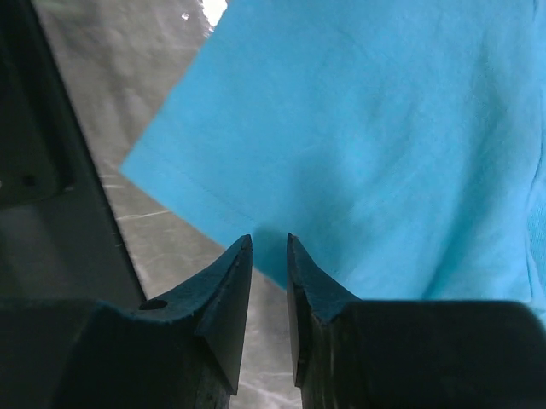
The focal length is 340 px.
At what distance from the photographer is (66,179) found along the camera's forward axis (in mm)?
164

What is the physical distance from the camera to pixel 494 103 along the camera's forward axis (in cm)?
13.4

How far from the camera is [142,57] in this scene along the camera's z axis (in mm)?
148

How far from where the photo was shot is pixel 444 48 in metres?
0.131

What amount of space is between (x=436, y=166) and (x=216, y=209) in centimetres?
10.2

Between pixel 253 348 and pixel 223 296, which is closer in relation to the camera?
pixel 223 296

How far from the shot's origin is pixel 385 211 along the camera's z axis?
152 millimetres

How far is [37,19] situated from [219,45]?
0.085 m

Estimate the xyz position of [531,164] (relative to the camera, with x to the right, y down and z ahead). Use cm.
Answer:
(10.5, -1.6, 13.8)

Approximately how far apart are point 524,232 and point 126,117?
187mm

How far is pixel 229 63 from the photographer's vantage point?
0.144m

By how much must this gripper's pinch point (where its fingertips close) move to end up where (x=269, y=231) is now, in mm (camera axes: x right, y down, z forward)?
(0, -5, 13)

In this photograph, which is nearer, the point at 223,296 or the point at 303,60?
the point at 223,296

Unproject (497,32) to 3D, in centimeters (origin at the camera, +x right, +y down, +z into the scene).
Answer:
(8.4, -6.5, 12.7)

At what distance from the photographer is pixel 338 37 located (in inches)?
5.32

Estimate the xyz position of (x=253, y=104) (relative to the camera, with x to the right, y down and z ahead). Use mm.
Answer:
(-11, -43, 147)

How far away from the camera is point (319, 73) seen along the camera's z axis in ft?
0.459

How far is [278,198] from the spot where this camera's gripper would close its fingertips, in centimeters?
2.2

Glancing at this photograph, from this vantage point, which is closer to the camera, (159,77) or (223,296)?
(223,296)

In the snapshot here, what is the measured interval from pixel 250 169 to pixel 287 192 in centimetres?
2.0

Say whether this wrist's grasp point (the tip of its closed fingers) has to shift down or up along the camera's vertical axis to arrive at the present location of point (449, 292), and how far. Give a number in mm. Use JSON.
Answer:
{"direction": "down", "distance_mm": 24}

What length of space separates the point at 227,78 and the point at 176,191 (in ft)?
0.191

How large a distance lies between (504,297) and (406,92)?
0.344 ft

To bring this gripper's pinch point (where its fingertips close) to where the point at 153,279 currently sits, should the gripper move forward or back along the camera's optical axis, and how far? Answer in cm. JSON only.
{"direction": "forward", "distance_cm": 2.9}

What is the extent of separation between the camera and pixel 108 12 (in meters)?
0.145

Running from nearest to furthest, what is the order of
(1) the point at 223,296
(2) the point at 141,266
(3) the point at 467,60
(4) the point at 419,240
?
1. (1) the point at 223,296
2. (3) the point at 467,60
3. (4) the point at 419,240
4. (2) the point at 141,266

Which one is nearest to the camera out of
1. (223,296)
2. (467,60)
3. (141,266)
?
(223,296)
